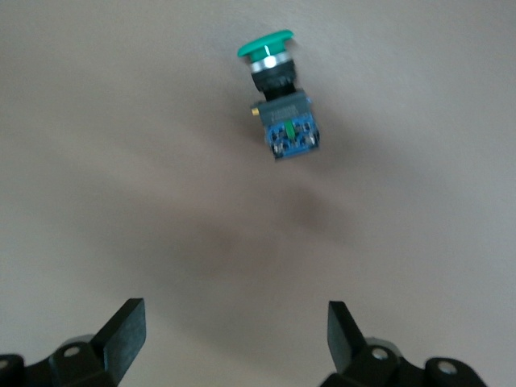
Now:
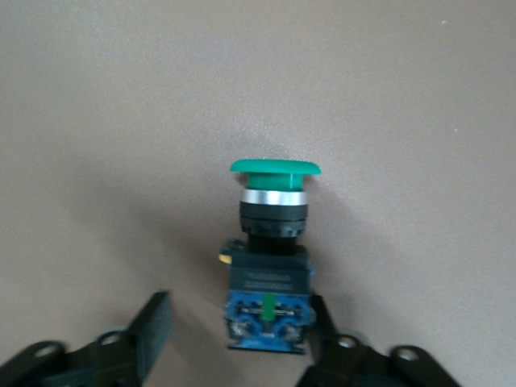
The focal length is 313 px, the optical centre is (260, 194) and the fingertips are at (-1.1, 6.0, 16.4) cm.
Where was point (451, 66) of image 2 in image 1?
out of view
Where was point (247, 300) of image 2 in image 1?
[276, 129]
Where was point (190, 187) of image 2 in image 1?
[211, 70]
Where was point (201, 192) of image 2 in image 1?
[220, 72]
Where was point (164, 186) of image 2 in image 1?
[194, 74]
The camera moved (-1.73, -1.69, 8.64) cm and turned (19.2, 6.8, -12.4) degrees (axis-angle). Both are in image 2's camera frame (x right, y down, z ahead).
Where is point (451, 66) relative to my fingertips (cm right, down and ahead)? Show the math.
Same point in image 1: out of view, so can't triangulate
Estimated depth: about 14.8 cm
Right of the camera: about 9.2 cm
Down from the camera: about -6.1 cm
Offset = (right, down, depth) - fingertips = (9.2, -6.1, 14.8) - (-1.1, 6.0, 16.4) = (10.3, -12.1, -1.6) cm
If I closed now, would that point be between the fingertips? no
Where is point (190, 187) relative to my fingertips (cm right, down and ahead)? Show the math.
Same point in image 1: (211, 70)
Lens distortion: small
Corrected for the turn = (211, 70) rotated by (-19.2, -6.8, 12.4) degrees = (193, 168)
Parallax in y = 168 - 187 = -19 px
Pixels from centre = 168 - 194 = -26 px
Depth = (focal length * move down - pixels from centre * move ahead) / parallax = (313 * (-1.69) - (-26) * 8.64) / (-19) = (-528.97 - (-224.64)) / (-19) = -304.33 / (-19) = 16.0 cm
Right of the camera = (x - centre x) * depth / focal length = (190 - 260) * 16.0 / 313 = -3.6 cm
Down from the camera = (y - centre y) * depth / focal length = (187 - 194) * 16.0 / 313 = -0.4 cm
Offset = (right, down, depth) - fingertips = (-3.6, -0.4, 16.0) - (-1.1, 6.0, 16.4) = (-2.5, -6.4, -0.4) cm
If I closed now, would that point be between the fingertips? no
